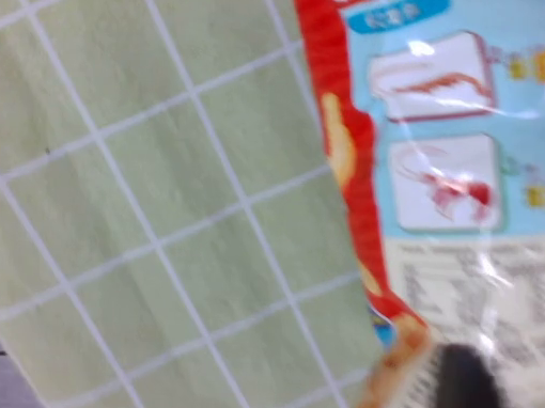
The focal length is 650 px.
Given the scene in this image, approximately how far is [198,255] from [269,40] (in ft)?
0.29

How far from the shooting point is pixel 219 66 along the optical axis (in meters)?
0.24

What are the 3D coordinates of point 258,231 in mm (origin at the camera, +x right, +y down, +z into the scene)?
(-6, 11, 260)

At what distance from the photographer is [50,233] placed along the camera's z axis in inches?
9.89

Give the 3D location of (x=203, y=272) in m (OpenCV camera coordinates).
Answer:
(-0.028, 0.028, 0.263)

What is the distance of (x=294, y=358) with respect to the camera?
0.28 metres

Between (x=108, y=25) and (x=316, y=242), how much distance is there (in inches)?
4.52

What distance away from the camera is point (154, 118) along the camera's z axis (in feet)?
0.79

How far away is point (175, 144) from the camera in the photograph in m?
0.24

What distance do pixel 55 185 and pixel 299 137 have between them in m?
0.10

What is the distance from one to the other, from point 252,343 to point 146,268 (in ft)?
0.18

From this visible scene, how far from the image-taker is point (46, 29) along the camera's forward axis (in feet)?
0.75

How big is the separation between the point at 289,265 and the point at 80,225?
84 millimetres

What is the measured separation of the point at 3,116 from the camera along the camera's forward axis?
0.24 m

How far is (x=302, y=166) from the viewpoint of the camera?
25.5 cm

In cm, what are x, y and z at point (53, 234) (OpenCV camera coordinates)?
(-8.4, 1.2, 25.1)

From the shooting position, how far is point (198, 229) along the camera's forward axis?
25.7cm

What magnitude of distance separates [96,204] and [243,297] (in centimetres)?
7.0
